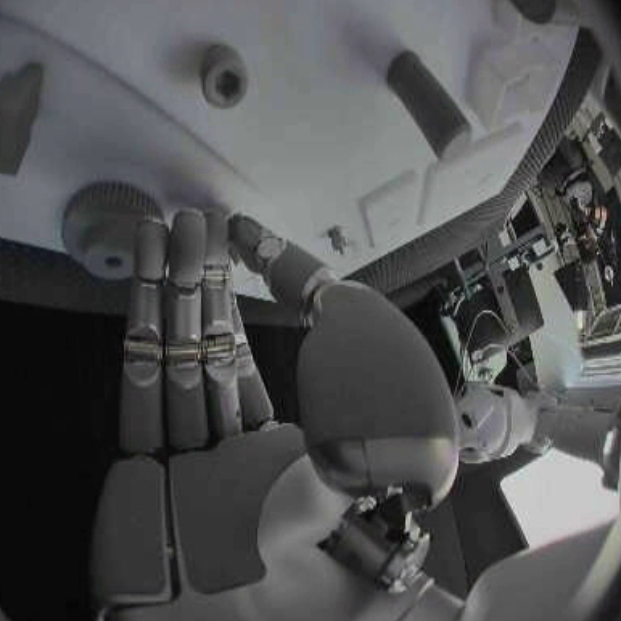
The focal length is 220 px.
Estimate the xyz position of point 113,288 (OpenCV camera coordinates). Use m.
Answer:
(-0.171, -0.014, 0.137)

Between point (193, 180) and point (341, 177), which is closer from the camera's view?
point (193, 180)

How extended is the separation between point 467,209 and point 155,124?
14.65 inches

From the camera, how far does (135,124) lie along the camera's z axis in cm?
5.3

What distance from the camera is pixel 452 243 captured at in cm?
43.7

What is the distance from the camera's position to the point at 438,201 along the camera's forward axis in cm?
21.0

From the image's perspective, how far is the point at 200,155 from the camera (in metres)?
0.082

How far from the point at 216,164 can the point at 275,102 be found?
0.135 ft

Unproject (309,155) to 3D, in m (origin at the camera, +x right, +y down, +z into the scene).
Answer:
(0.001, -0.064, 0.101)

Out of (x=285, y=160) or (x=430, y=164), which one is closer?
(x=285, y=160)

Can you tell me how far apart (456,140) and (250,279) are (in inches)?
8.03

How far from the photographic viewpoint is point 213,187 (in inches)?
4.04

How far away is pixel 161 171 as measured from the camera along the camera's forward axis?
0.255ft

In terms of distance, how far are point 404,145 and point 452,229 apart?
0.300 meters

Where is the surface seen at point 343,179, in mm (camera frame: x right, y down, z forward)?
(24, -71, 138)

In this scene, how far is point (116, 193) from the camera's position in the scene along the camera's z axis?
6.9cm

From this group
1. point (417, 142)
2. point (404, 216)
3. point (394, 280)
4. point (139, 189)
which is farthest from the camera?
point (394, 280)

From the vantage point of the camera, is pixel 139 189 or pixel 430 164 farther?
pixel 430 164

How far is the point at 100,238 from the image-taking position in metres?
0.069

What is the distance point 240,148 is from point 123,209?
62 mm

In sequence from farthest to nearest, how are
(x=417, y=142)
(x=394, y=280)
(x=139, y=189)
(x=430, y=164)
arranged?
(x=394, y=280)
(x=430, y=164)
(x=417, y=142)
(x=139, y=189)

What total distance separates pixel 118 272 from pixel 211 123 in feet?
0.289

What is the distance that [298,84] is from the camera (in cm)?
6.4
